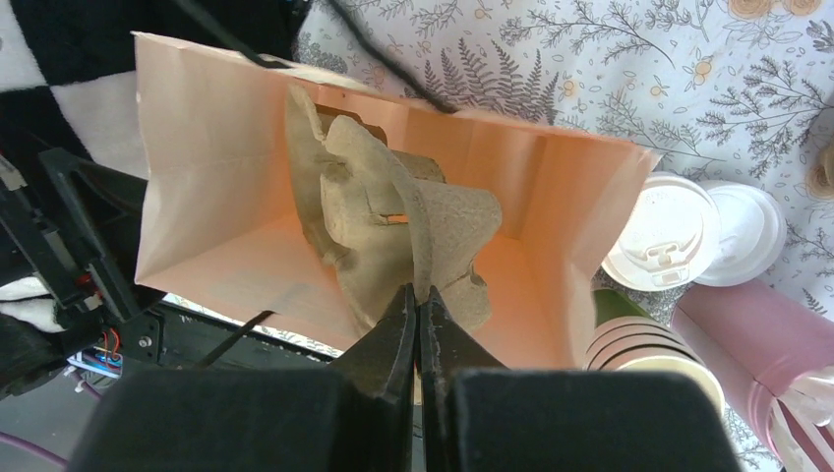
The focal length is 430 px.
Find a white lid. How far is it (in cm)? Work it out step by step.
Location: (754, 226)
Endpoints: (739, 283), (745, 185)
Span in the image = sqrt((745 - 739)^2 + (283 - 185)^2) = 98 px
Real span ≈ 8.8 cm
Depth = focal length * real span / span in the image = 430 * 8.8 / 98 = 38.6 cm
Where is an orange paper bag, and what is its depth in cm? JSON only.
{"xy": [221, 177], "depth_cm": 23.3}
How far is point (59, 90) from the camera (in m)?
0.318
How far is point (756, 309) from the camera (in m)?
0.357
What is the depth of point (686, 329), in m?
0.413
